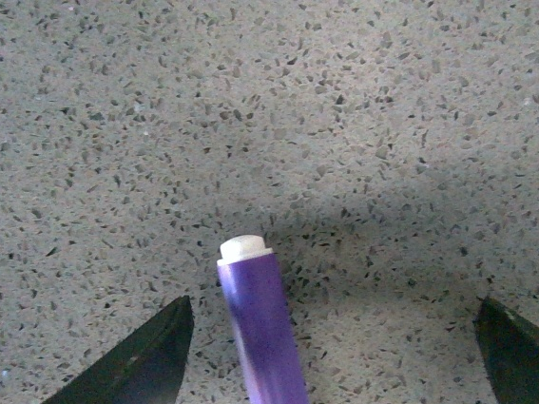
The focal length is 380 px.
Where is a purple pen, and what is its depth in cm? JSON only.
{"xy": [249, 268], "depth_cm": 9.7}
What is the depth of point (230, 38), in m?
0.12
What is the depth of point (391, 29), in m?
0.11
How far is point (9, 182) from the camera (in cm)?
12.0
